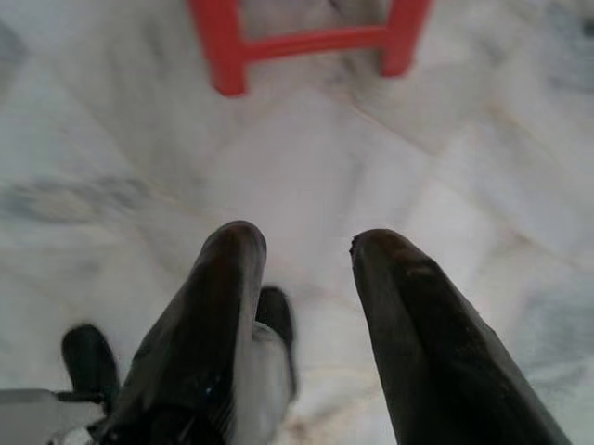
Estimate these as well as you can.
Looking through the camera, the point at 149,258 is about 25.2 in away.
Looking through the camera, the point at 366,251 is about 3.6 in away.
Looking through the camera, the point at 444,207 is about 25.0 in away.
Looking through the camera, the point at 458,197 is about 25.0 in away.
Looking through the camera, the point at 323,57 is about 25.0 in away.
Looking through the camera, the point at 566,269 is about 24.9 in away.
